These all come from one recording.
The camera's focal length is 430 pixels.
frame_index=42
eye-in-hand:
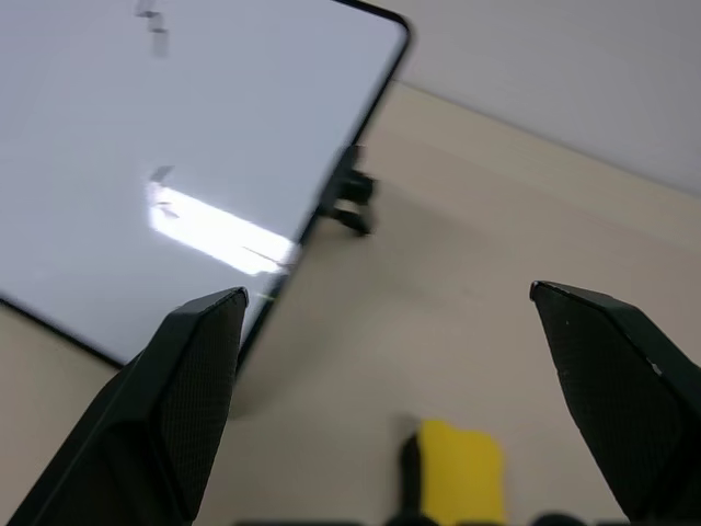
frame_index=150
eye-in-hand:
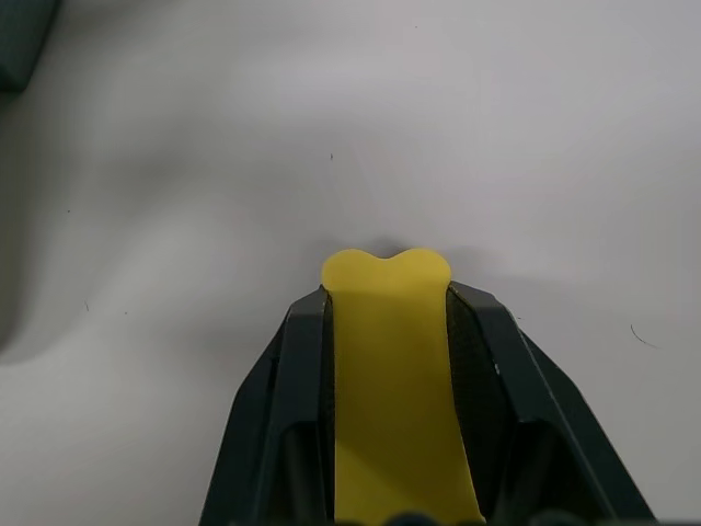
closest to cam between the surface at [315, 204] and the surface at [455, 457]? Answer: surface at [455, 457]
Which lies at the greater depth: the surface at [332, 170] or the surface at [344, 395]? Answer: surface at [332, 170]
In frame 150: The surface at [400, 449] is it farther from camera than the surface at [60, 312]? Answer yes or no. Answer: No.
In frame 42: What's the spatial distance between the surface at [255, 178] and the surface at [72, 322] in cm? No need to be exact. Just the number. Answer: 10
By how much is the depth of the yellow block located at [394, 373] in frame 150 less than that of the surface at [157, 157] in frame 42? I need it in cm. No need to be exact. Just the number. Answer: 11
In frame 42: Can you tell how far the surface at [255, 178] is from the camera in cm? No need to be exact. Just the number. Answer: 19
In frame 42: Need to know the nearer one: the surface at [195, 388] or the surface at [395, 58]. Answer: surface at [195, 388]
